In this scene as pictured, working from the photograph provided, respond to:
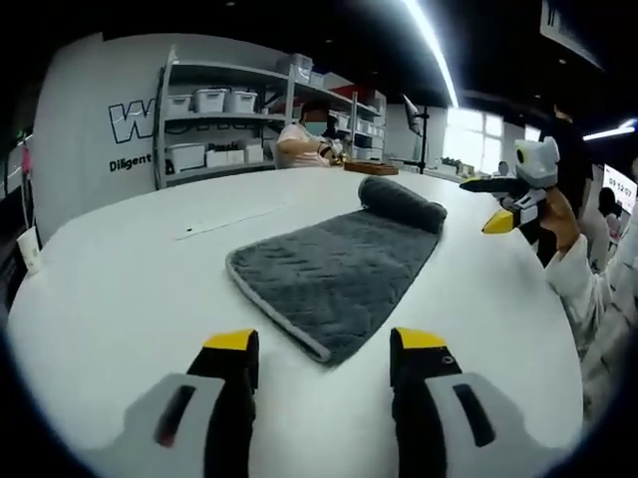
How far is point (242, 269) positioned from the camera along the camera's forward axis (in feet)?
0.68

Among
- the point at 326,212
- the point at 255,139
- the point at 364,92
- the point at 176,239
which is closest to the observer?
the point at 176,239

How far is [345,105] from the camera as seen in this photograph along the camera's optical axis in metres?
3.37

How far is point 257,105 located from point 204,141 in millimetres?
962

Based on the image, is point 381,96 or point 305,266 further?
point 381,96

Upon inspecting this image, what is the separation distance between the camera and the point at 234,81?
194.3 cm

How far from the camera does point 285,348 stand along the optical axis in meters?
0.14

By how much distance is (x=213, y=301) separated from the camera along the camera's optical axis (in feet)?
0.56

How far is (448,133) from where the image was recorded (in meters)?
4.74

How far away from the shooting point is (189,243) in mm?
272

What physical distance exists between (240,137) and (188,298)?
9.634 feet

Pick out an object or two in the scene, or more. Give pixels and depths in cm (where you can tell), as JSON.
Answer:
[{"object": "thin white strip", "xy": [234, 221], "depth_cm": 36.3}, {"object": "grey towel", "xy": [334, 264], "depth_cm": 23.4}, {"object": "thick hump", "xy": [402, 202], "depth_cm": 36.3}, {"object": "white table", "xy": [130, 289]}, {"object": "person", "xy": [304, 139], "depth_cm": 142.7}, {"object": "basket", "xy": [371, 167], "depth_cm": 118.8}]

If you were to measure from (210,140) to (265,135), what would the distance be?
2.797 feet

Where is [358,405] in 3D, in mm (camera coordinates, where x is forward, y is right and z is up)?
(96, 21, -101)

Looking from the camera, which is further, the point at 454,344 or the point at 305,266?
the point at 305,266

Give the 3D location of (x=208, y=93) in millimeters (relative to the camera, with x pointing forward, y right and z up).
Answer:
(1406, -1079, 1371)

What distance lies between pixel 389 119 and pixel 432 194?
19.441 feet

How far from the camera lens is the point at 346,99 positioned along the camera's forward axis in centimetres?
303.9
